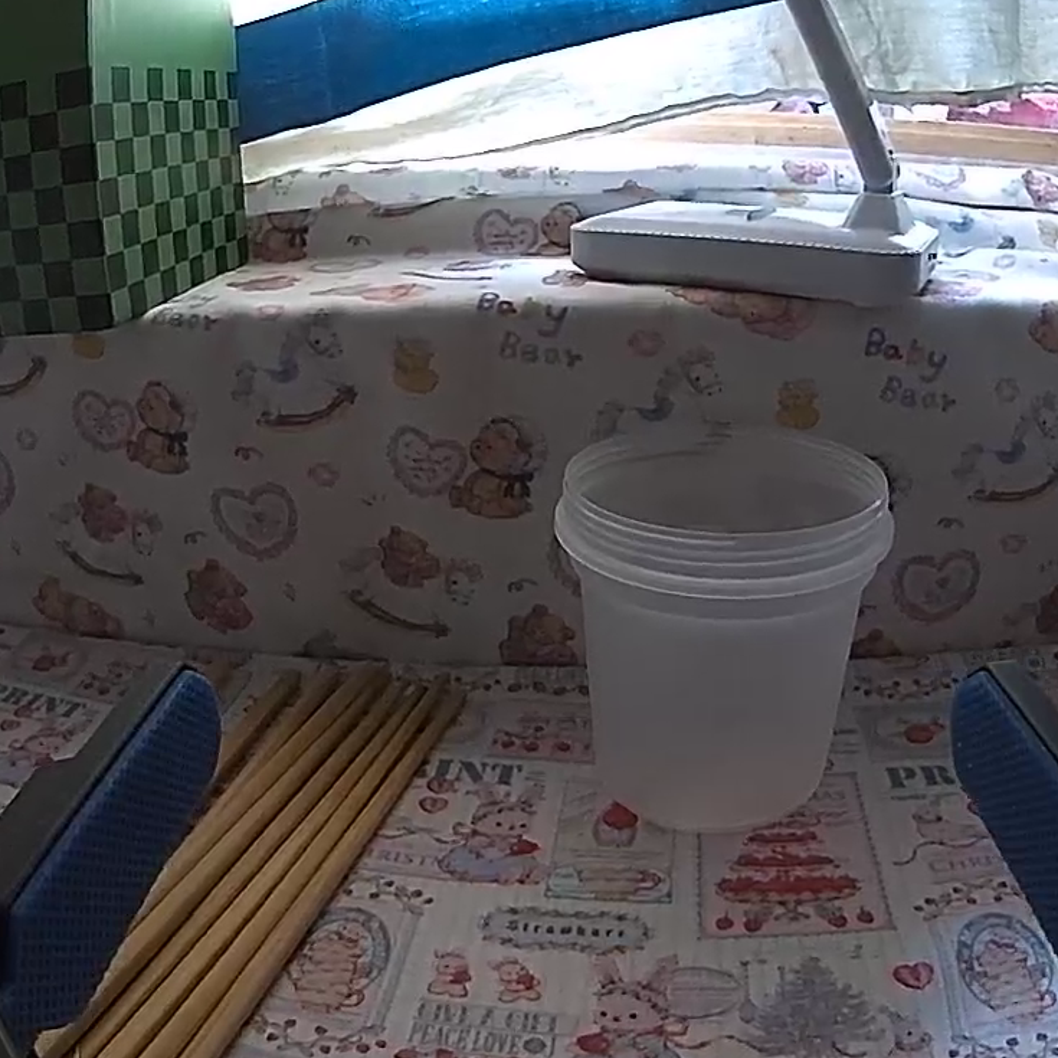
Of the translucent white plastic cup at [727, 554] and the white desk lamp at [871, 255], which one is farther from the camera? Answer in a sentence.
Between the white desk lamp at [871, 255] and the translucent white plastic cup at [727, 554], the one lying at greater depth is the white desk lamp.
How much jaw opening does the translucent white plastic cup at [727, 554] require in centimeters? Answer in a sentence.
To grasp the translucent white plastic cup at [727, 554], the gripper must open about 7.6 cm.
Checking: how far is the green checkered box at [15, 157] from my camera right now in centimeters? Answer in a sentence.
The camera is separated from the green checkered box at [15, 157] by 25.7 cm.
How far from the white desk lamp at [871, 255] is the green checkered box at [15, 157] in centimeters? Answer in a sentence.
The segment joining the green checkered box at [15, 157] and the white desk lamp at [871, 255] has a length of 29.8 cm.
